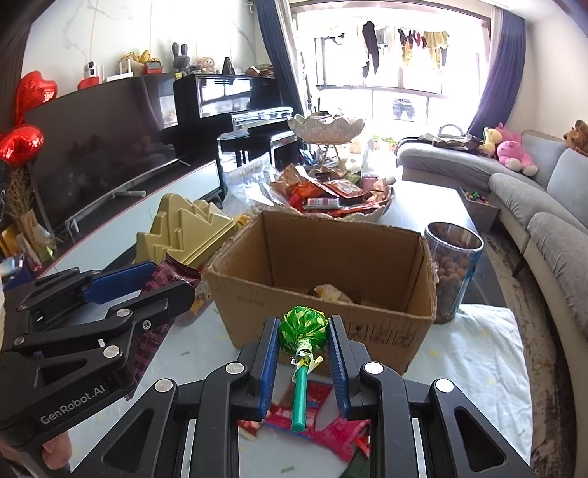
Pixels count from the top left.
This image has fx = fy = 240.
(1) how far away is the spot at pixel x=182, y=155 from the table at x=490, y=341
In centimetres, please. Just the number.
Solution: 204.9
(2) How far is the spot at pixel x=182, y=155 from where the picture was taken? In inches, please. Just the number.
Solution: 66.5
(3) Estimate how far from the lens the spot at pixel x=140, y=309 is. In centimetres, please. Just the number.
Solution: 9.4
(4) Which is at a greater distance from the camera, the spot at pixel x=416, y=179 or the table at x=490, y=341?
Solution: spot at pixel x=416, y=179
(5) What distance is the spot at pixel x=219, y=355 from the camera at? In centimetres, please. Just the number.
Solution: 30.7
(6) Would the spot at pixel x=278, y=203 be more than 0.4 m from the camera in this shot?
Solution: Yes
